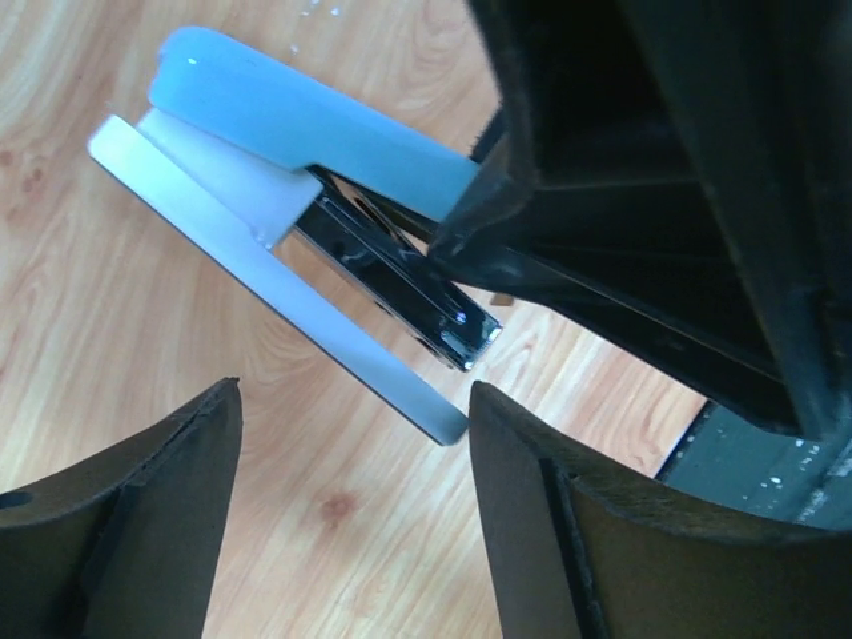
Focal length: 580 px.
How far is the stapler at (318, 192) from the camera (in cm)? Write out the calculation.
Real span ~ 9.2 cm
Opposite edges: (159, 63), (497, 336)
Span in pixels = sqrt((497 - 159)**2 + (336 - 63)**2) = 434 px
Depth = focal length * real span / span in pixels = 580 * 9.2 / 434 = 12.3 cm
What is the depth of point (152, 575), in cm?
8.6
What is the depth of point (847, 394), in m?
0.07
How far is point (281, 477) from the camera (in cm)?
23.0
